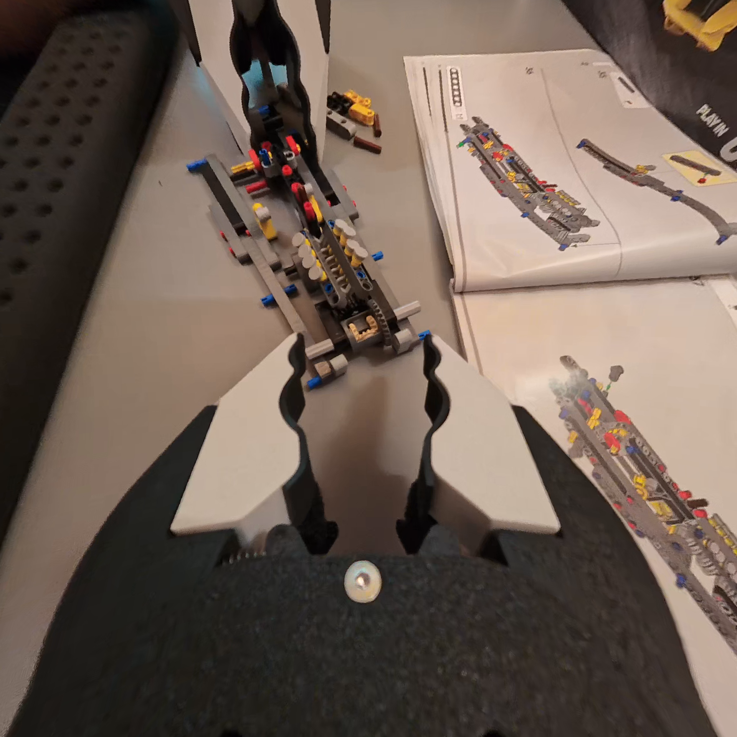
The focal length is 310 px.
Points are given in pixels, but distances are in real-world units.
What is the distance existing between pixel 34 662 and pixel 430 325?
253 millimetres

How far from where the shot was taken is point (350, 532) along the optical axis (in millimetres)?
157

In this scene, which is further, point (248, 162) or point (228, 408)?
point (248, 162)

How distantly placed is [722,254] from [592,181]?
9.3 centimetres

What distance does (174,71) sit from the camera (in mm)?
284

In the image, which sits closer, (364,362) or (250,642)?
(250,642)

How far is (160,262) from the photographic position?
212mm

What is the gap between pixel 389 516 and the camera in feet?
0.52

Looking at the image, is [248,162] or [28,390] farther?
[248,162]

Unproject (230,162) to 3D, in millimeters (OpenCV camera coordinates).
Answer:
(-110, -164, 246)

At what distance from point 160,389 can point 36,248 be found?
11.7 cm

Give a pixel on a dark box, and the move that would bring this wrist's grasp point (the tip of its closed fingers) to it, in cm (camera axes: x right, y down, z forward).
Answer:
(658, 60), offset (24.4, -24.3, 10.7)

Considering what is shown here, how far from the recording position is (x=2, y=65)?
1.004 feet

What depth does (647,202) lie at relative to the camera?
8.19 inches

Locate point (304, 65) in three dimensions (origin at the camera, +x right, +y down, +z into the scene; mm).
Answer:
(-43, -202, 206)

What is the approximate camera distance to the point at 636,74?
278 millimetres

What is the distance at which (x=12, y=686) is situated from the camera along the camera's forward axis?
13.4 centimetres

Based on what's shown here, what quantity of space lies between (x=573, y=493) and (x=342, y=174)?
0.26m
